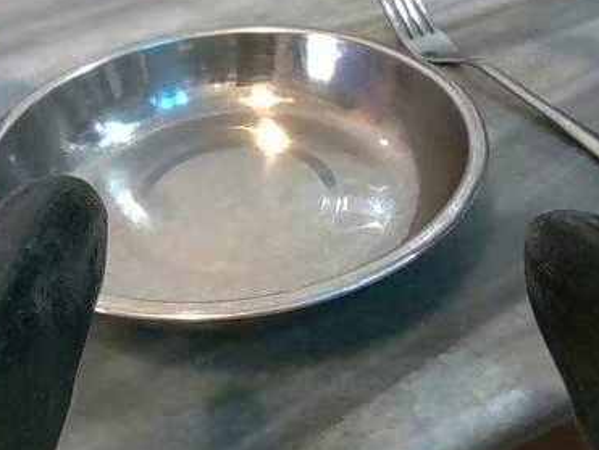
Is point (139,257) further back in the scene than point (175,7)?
no

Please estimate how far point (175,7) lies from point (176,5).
3 millimeters

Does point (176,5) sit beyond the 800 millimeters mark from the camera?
no

